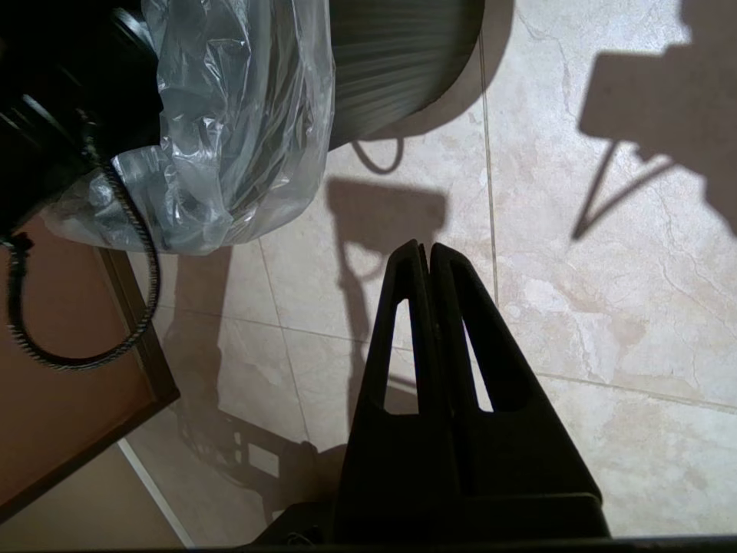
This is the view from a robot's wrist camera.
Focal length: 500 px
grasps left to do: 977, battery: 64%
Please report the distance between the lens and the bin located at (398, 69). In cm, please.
Approx. 30.5 cm
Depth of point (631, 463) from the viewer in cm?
Approx. 47.4 cm
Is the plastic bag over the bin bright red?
No, the plastic bag is clear.
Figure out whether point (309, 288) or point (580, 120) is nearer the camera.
Point (580, 120)
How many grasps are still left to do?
There are 977 grasps left to do.
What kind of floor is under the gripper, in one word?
Tile
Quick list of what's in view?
Gripper fingers, ribbed bin, plastic bag, dark braided cord, brown panel, shadows
